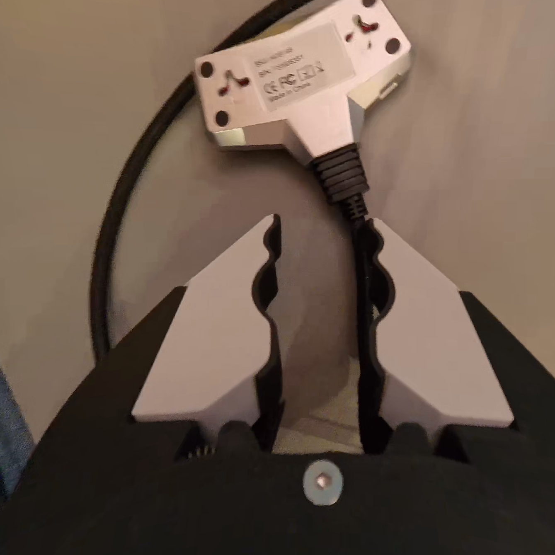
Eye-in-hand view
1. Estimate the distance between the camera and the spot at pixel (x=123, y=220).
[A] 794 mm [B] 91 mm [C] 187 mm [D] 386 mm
[C] 187 mm
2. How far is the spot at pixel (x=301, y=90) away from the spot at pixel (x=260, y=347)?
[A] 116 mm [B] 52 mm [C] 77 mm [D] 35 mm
[A] 116 mm
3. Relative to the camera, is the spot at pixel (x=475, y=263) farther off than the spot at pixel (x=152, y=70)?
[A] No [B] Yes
[A] No
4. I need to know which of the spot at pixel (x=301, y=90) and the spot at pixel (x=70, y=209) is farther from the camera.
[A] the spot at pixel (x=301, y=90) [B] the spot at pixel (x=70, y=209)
[B] the spot at pixel (x=70, y=209)
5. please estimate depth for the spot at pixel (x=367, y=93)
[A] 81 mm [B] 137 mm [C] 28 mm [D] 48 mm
[B] 137 mm
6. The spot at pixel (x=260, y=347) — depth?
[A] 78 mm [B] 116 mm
[A] 78 mm
